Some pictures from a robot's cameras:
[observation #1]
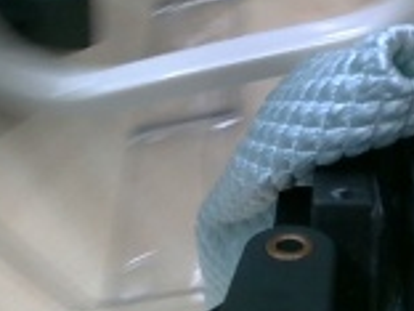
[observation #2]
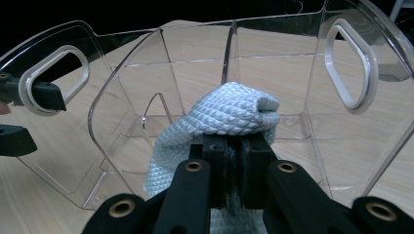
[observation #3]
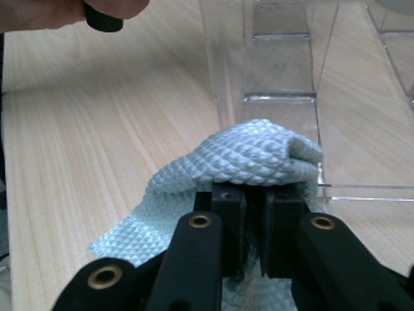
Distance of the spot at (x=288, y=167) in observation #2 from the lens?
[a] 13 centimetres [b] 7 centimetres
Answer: b
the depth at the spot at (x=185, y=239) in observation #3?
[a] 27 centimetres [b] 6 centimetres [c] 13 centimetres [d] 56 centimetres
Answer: b
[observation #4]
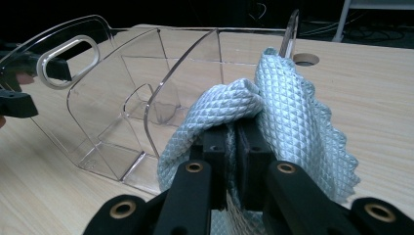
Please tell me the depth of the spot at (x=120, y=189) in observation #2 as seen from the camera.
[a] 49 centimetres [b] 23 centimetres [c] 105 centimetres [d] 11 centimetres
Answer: b
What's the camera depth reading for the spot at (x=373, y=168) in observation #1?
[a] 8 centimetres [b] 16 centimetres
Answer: a
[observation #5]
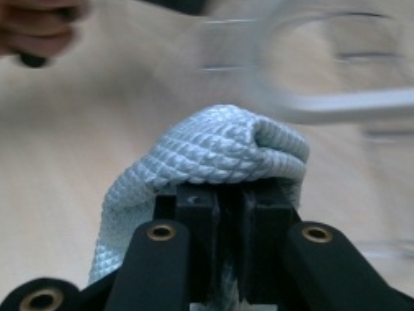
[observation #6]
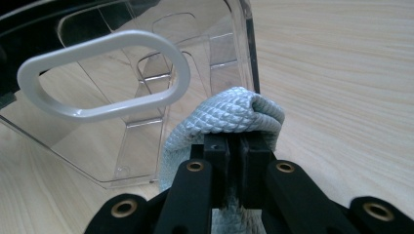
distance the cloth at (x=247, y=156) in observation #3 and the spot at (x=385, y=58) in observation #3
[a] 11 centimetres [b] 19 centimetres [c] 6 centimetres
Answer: b
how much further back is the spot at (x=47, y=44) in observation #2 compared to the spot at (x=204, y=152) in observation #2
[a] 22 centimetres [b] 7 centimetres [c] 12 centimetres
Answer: c
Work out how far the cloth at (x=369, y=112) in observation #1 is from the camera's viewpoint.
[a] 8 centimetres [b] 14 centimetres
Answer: a
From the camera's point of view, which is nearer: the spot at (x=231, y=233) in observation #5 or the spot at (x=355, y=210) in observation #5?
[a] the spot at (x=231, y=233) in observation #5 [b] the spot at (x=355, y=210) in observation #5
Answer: a
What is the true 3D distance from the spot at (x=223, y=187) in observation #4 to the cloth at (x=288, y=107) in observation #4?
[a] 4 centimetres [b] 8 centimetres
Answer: a
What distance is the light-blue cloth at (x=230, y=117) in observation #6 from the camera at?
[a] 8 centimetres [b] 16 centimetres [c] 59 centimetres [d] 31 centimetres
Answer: a
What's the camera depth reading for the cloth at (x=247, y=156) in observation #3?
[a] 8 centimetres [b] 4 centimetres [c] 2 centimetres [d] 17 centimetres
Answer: a
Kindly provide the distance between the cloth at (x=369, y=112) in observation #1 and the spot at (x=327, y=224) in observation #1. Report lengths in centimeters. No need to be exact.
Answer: 2 centimetres
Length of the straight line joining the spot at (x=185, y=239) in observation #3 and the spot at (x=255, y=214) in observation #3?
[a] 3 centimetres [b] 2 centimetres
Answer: a
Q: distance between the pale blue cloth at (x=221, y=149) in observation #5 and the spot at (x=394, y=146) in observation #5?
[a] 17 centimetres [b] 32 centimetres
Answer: a
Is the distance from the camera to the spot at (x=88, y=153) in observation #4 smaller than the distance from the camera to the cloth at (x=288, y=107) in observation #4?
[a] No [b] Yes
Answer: a
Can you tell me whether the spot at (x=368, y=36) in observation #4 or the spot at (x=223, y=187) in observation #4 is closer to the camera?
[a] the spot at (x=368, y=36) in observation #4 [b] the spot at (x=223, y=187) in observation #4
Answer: b
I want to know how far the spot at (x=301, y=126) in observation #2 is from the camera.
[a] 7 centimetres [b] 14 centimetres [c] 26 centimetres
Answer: c
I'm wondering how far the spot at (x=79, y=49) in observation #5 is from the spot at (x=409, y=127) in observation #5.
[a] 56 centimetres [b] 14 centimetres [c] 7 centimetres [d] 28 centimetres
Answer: d
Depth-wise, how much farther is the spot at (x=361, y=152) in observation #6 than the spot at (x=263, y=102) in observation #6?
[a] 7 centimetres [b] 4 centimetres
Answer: a
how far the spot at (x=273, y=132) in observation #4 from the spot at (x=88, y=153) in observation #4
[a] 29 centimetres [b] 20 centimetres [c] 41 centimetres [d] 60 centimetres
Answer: a
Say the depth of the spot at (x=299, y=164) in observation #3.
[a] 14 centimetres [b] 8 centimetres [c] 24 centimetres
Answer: b
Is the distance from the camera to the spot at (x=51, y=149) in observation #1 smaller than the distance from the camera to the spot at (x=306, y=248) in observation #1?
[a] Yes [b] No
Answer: b
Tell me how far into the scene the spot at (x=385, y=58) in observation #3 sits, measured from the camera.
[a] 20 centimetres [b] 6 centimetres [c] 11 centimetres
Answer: a
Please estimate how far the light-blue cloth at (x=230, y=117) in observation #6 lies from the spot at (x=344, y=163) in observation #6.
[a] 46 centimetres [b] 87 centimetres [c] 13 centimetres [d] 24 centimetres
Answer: c
